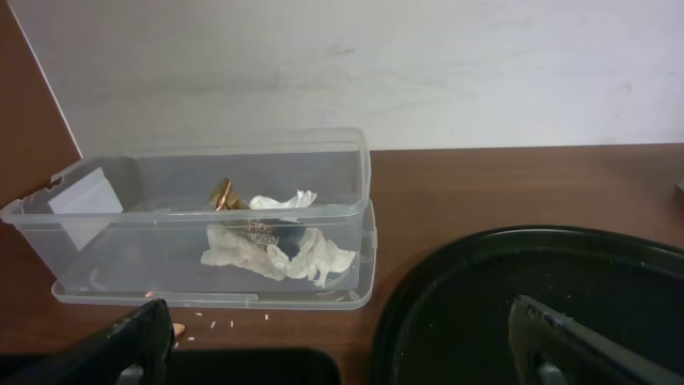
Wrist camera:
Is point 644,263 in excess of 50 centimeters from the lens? No
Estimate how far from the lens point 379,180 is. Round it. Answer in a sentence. The depth is 52 centimeters.
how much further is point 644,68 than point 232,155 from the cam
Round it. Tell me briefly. Around 8 centimeters deeper.
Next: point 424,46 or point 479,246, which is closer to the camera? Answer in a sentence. That's point 479,246.
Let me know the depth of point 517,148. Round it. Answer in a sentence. I'd estimate 60 centimeters.
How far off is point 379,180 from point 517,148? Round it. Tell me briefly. Roughly 27 centimeters.
